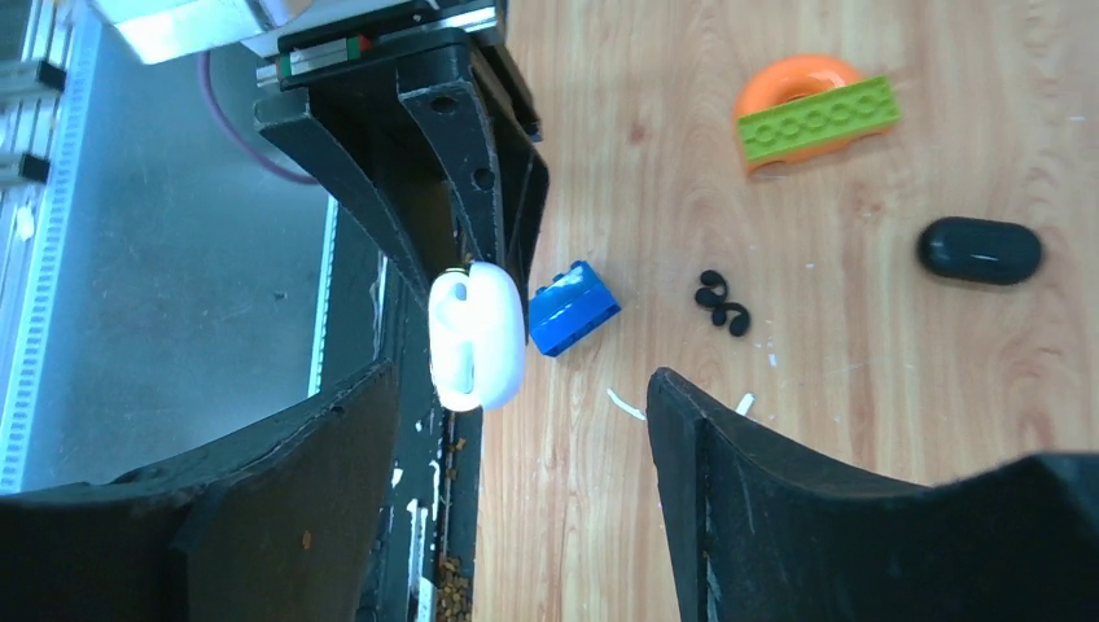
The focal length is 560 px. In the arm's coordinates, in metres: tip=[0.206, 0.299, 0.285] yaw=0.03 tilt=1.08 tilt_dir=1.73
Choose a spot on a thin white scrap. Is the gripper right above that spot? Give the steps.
Thin white scrap: at (631, 411)
Going straight down, the gripper lands at: (625, 399)
Offset right in the picture ≈ 0.004 m
Offset up in the picture ≈ -0.008 m
Picture right, in the arm's axes = (cos(yaw), sin(yaw)) = (cos(0.03), sin(0.03)) = (1.000, 0.030)
Picture up, in the arm's axes = (-sin(yaw), cos(yaw)) = (-0.030, 1.000)
Move = offset right · picture right + offset up · picture up = 0.004 · (1.000, 0.030) + (-0.008) · (-0.030, 1.000) = (0.004, -0.008) m
Goal = tip + move = (0.206, 0.299) + (0.004, -0.008) = (0.210, 0.291) m
Distance to move = √(0.004² + (-0.008)²) = 0.009 m
Lined up (within 0.02 m)? 0.009 < 0.02, so yes
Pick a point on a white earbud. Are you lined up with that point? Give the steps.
White earbud: at (474, 307)
Going straight down, the gripper lands at: (625, 399)
Offset right in the picture ≈ -0.028 m
Offset up in the picture ≈ 0.026 m
Picture right, in the arm's axes = (cos(yaw), sin(yaw)) = (cos(0.03), sin(0.03)) = (1.000, 0.030)
Picture up, in the arm's axes = (-sin(yaw), cos(yaw)) = (-0.030, 1.000)
Move = offset right · picture right + offset up · picture up = -0.028 · (1.000, 0.030) + 0.026 · (-0.030, 1.000) = (-0.029, 0.025) m
Goal = tip + move = (0.206, 0.299) + (-0.029, 0.025) = (0.177, 0.324) m
Distance to move = √((-0.029)² + 0.025²) = 0.038 m
Lined up (within 0.02 m)? 0.038 ≥ 0.02, so no
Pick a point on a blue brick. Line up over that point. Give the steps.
Blue brick: at (574, 305)
Going straight down, the gripper lands at: (625, 399)
Offset right in the picture ≈ -0.031 m
Offset up in the picture ≈ 0.065 m
Picture right, in the arm's axes = (cos(yaw), sin(yaw)) = (cos(0.03), sin(0.03)) = (1.000, 0.030)
Picture up, in the arm's axes = (-sin(yaw), cos(yaw)) = (-0.030, 1.000)
Move = offset right · picture right + offset up · picture up = -0.031 · (1.000, 0.030) + 0.065 · (-0.030, 1.000) = (-0.033, 0.064) m
Goal = tip + move = (0.206, 0.299) + (-0.033, 0.064) = (0.173, 0.363) m
Distance to move = √((-0.033)² + 0.064²) = 0.072 m
Already lined up (within 0.02 m)? 0.072 ≥ 0.02, so no
